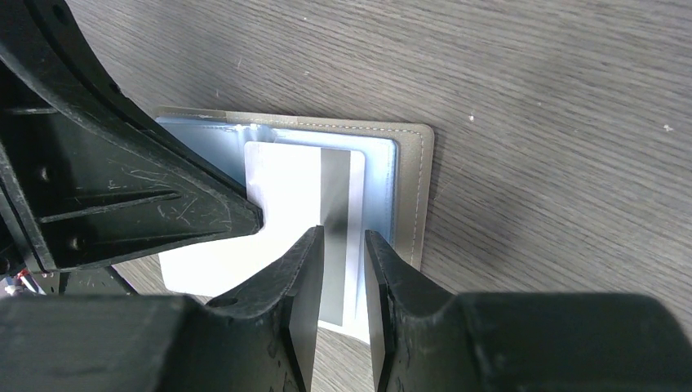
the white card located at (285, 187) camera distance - 16.4 centimetres.
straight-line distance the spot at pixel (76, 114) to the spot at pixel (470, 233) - 14.8 centimetres.
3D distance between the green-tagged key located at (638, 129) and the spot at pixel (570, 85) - No green-tagged key in this image.
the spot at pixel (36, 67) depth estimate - 11.2 centimetres.
